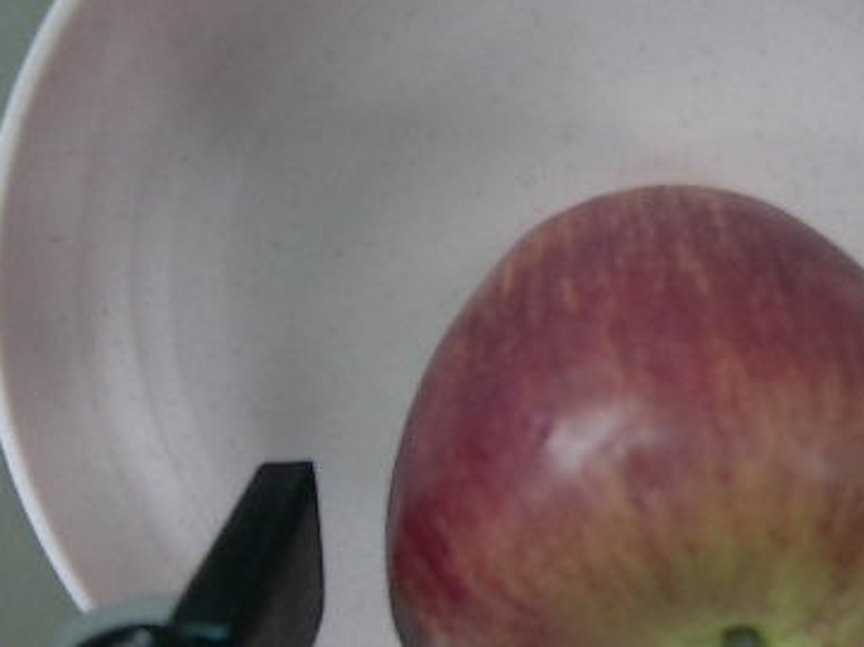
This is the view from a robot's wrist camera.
**Starting from the centre of the picture, which direction leads toward the apple, right or left?**
right

**If someone accidentally deleted half the image and the apple survived, which half went, right or left?**
left

